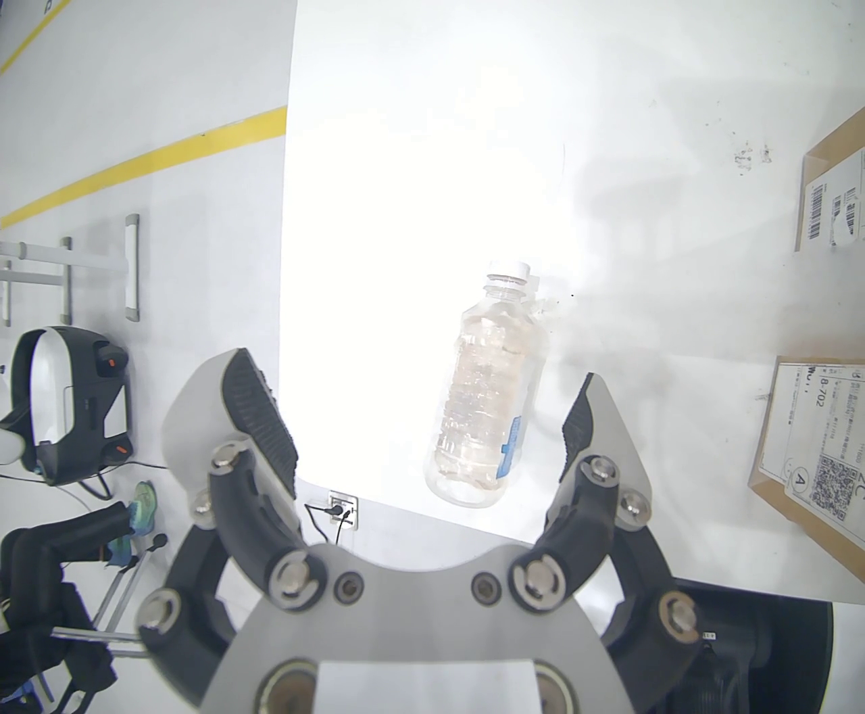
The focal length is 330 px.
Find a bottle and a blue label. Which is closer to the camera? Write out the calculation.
Bottle: at (470, 462), depth ≈ 28.6 cm
Blue label: at (509, 447), depth ≈ 23.6 cm
Comparison: 23.6 < 28.6
Closer to the camera: blue label
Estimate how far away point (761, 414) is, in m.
0.211
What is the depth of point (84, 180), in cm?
154.0
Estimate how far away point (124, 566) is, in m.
1.437
